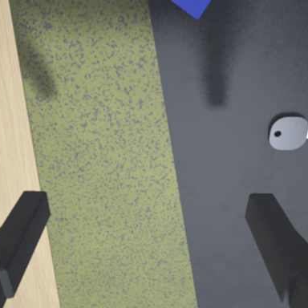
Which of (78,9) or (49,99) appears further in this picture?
(49,99)

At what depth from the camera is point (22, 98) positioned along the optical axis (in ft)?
2.769

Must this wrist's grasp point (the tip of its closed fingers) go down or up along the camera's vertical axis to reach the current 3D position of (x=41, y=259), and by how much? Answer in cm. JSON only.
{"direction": "down", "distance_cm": 40.1}

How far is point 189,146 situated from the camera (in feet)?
0.584

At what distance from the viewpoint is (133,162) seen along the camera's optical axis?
18.5cm

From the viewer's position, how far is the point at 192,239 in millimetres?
213

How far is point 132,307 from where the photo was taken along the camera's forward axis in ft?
0.837

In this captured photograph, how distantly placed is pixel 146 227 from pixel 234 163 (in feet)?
0.253

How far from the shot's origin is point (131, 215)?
0.206m

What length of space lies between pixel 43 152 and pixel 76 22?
81 millimetres

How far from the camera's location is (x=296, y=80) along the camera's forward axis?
0.515 feet

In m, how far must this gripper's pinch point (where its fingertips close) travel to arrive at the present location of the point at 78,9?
0.101

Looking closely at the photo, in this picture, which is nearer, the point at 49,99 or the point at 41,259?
the point at 49,99

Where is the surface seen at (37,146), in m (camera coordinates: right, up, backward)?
(-0.073, 0.005, -0.183)

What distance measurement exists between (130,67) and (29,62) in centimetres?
5.5

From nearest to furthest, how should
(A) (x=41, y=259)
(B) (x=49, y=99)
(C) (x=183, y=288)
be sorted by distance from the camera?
(B) (x=49, y=99) → (C) (x=183, y=288) → (A) (x=41, y=259)

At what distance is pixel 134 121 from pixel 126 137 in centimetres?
1.2

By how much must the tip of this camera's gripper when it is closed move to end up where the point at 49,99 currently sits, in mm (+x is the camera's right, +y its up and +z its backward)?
(-58, 52, -48)

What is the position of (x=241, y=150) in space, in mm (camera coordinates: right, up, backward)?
(52, 2, -178)

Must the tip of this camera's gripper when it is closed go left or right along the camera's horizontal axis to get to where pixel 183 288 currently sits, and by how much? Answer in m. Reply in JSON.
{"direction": "right", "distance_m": 0.026}

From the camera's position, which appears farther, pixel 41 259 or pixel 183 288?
pixel 41 259

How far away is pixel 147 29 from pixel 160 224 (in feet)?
0.420

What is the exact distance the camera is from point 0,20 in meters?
0.746

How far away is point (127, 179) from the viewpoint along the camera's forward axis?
19.2cm

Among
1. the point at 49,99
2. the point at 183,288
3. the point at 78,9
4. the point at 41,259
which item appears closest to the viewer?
the point at 78,9

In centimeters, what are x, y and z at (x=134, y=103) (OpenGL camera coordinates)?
(-1.1, 2.9, -16.7)

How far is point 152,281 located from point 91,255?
2.15 inches
